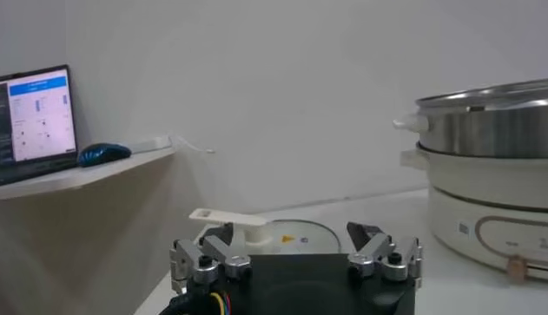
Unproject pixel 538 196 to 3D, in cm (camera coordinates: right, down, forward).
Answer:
(29.2, 4.3, 31.2)

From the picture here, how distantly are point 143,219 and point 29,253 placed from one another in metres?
0.377

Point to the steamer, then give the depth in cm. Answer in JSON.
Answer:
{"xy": [482, 121], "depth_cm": 33.3}

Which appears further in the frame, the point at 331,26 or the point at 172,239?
the point at 172,239

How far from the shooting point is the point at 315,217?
0.652 meters

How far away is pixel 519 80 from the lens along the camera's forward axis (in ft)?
2.197

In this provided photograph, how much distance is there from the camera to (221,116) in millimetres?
723

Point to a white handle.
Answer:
(226, 218)

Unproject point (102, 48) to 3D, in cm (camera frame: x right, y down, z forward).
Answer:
(-43.1, -27.4, 71.6)

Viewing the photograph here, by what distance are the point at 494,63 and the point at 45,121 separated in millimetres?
1100

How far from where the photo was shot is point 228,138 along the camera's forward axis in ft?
2.395

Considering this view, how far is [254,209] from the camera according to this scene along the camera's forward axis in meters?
0.755

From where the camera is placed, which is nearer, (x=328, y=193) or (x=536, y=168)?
(x=536, y=168)

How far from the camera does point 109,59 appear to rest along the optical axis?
28.29 inches

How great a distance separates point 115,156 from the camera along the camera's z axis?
1.761ft

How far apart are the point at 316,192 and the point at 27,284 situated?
0.905 m

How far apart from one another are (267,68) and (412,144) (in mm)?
399

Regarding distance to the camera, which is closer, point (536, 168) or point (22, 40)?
point (536, 168)

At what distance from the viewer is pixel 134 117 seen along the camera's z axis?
737 mm
